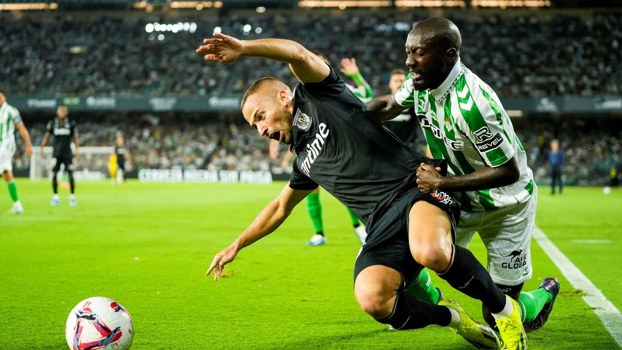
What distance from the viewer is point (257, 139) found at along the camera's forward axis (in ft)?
109

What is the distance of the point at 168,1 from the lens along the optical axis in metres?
36.8

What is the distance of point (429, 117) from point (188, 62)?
114 feet

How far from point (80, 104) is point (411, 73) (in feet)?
114

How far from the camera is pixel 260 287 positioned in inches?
212

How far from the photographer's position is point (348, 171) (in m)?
3.38

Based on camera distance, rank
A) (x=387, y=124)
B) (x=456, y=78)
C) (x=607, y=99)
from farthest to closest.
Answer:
(x=607, y=99)
(x=387, y=124)
(x=456, y=78)

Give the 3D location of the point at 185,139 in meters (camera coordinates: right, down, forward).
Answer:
(-7.31, -2.07, 35.09)

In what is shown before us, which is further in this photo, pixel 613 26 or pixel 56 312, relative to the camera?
pixel 613 26

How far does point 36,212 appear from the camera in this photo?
12.2 metres

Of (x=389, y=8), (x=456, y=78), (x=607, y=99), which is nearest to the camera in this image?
(x=456, y=78)

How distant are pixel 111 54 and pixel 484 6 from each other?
23196mm

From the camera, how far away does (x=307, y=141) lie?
347 centimetres

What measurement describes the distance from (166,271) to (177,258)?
2.92ft

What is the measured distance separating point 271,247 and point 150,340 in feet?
14.5

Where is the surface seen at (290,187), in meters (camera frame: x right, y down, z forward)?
(-0.13, 0.08, 3.73)

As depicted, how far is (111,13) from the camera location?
132 ft

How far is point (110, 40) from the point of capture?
38.5 meters

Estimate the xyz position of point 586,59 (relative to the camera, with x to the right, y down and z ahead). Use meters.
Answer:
(15.03, -6.32, 32.81)

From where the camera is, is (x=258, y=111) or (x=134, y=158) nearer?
(x=258, y=111)

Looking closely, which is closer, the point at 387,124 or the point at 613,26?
the point at 387,124

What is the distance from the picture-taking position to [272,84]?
11.1 ft

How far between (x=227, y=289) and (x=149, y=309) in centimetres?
94
